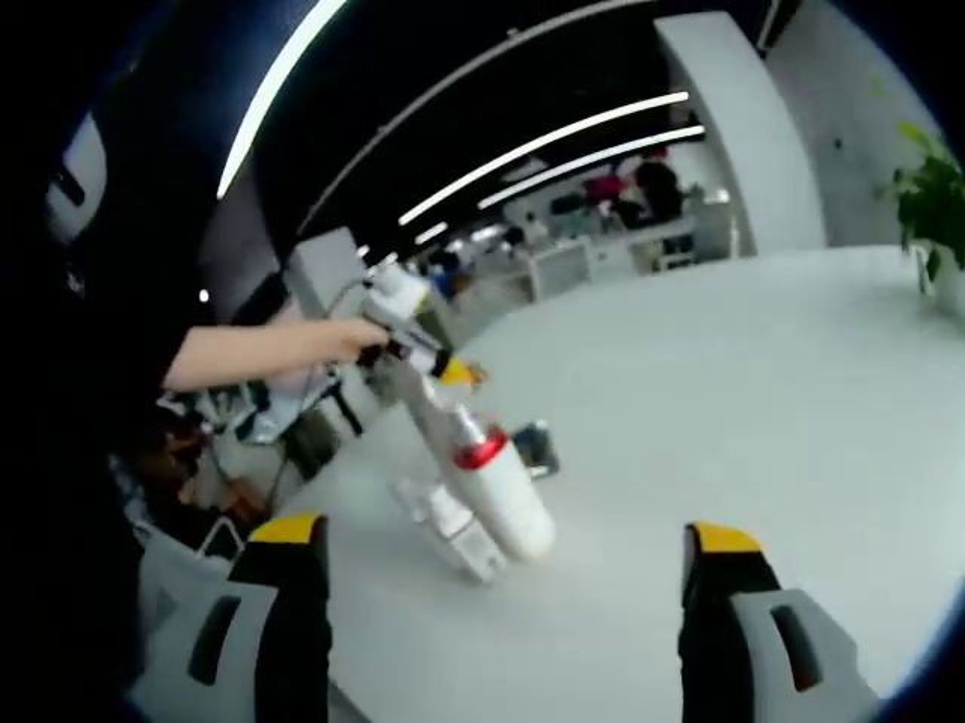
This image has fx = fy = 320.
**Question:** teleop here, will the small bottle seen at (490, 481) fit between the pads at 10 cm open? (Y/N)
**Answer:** Y

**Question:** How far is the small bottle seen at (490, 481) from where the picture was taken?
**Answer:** around 21.0 cm

